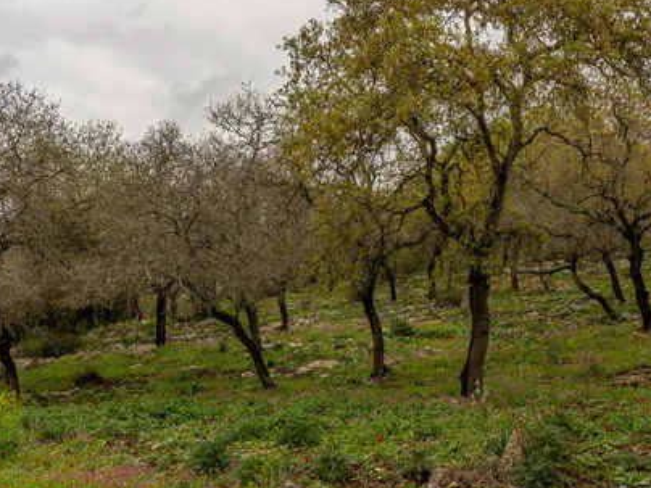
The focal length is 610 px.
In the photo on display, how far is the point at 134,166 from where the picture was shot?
30.4 metres

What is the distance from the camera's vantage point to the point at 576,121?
20299mm

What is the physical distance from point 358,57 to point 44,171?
43.8 feet

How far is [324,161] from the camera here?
17457 millimetres

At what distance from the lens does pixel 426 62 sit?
1533 centimetres

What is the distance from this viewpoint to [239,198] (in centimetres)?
2230

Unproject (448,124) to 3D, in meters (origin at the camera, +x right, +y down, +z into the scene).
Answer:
(3.46, -3.34, 16.94)

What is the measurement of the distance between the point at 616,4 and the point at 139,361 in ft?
82.3

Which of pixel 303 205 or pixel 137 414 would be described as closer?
pixel 137 414

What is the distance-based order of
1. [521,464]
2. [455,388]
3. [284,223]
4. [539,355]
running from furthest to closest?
[284,223] > [539,355] > [455,388] > [521,464]

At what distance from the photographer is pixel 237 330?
22.1 metres

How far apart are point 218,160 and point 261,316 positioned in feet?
67.6

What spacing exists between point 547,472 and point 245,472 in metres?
5.29

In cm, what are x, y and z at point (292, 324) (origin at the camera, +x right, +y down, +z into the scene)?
(-205, 508, 3904)

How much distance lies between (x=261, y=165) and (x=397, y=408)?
47.1 ft

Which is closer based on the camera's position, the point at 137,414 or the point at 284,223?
the point at 137,414

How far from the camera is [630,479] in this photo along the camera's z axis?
9.23 m

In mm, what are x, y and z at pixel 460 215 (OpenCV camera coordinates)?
(3885, -840, 17465)

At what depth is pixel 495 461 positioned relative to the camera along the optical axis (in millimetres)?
10214

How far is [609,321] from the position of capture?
26.6 m

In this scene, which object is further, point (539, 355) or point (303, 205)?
point (303, 205)

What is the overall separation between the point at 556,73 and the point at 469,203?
4906mm

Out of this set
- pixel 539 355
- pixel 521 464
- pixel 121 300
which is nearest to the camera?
pixel 521 464
